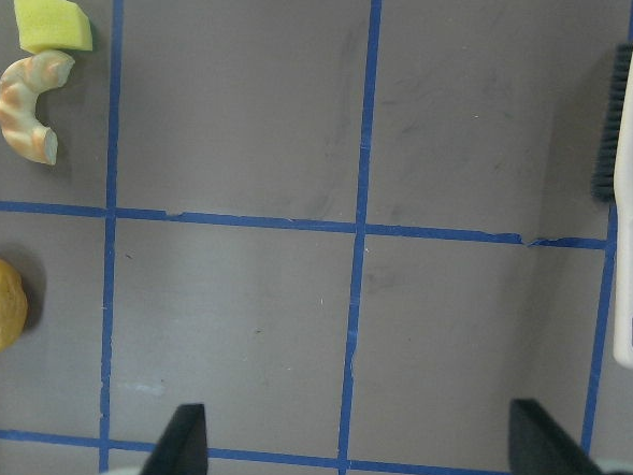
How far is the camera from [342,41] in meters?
0.460

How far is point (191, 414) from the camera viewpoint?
13.7cm

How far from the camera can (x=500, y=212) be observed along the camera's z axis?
47.0 cm

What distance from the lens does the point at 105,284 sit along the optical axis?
0.498 meters

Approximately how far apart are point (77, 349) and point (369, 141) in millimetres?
359

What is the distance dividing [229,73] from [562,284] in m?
0.377

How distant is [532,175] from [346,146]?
177 mm

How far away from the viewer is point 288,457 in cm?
50.9

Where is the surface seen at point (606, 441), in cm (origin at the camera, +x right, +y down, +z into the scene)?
(28.7, 20.2, 48.9)

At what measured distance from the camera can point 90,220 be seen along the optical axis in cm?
49.2

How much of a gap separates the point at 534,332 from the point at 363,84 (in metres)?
0.290

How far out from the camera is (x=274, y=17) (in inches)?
18.15

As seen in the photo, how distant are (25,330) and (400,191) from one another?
0.402 m

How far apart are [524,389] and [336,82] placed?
1.149 feet

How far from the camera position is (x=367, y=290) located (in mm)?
485

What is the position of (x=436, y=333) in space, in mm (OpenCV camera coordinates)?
(118, 94, 487)

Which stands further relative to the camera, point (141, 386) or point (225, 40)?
point (141, 386)

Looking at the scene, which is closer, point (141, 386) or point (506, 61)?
point (506, 61)

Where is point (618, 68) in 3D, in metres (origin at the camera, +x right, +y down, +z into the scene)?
(0.278, -0.156, 0.449)

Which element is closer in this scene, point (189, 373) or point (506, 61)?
point (506, 61)

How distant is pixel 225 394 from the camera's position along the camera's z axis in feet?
1.657
